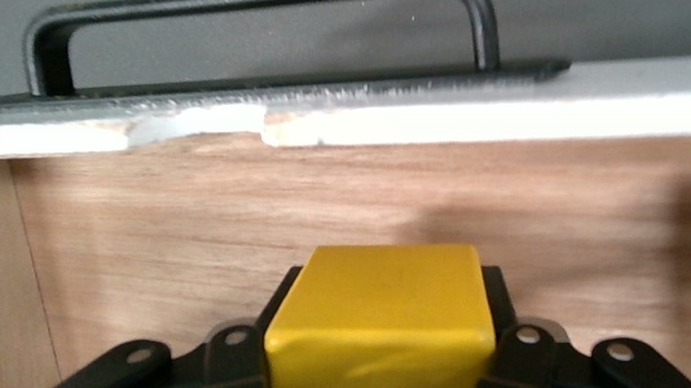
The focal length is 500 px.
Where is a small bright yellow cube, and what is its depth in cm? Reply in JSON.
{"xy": [381, 334], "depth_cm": 10.7}
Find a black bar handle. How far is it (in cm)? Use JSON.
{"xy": [47, 36], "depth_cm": 16.8}
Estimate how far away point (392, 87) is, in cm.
13.3
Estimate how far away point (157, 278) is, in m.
0.220
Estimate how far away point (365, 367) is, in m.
0.107
